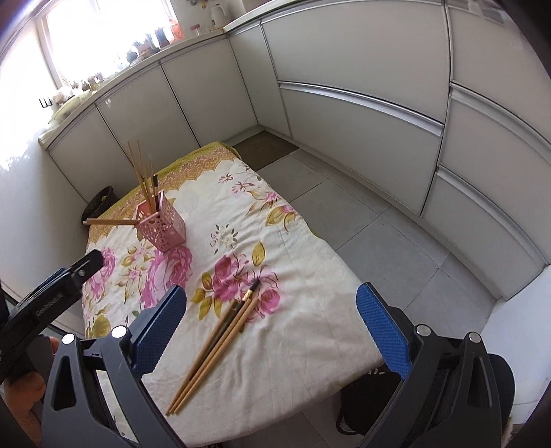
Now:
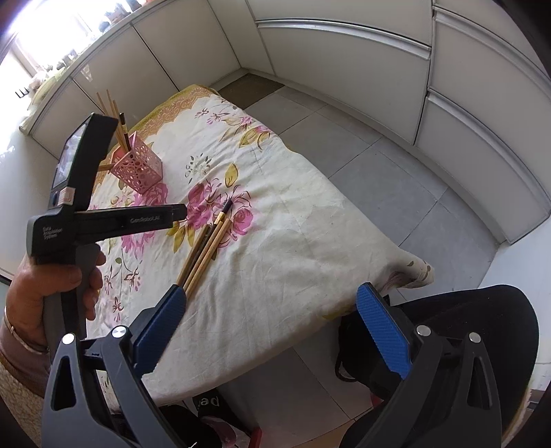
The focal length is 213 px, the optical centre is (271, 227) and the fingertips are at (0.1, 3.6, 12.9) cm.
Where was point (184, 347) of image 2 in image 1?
[207, 405]
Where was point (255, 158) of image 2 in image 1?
[282, 240]
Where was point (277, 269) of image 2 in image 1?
[301, 346]
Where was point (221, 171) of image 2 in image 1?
[249, 248]
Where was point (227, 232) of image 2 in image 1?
[255, 309]
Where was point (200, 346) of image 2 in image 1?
[224, 406]
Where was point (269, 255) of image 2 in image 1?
[294, 333]
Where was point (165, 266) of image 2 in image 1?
[189, 331]
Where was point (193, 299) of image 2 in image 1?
[219, 365]
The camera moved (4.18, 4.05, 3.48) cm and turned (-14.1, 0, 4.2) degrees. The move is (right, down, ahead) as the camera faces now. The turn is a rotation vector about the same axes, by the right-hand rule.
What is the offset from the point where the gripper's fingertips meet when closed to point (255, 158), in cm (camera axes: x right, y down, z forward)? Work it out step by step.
In image 1: (282, 240)
Lens distortion: too large to triangulate
Estimated depth ~ 32.5 cm
Right of the camera ~ -2.6 cm
Down from the camera ~ -11.1 cm
From the fingertips = (right, down, depth) - fingertips = (-2.6, -11.1, 32.5) - (0.1, 3.6, 12.9) = (-2.7, -14.7, 19.6) cm
Would closing now pinch that exact spot? no
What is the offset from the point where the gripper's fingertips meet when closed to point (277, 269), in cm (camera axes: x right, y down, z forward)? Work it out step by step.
In image 1: (301, 346)
Lens distortion: too large to triangulate
Estimated depth ~ 24.3 cm
Right of the camera = (x - centre x) * depth / focal length = (277 - 271) * 24.3 / 213 = 0.7 cm
Down from the camera = (y - centre y) * depth / focal length = (269 - 227) * 24.3 / 213 = 4.8 cm
From the fingertips = (right, down, depth) - fingertips = (0.7, 4.8, 24.3) - (0.1, 3.6, 12.9) = (0.6, 1.2, 11.4) cm
Would closing now pinch that exact spot? no
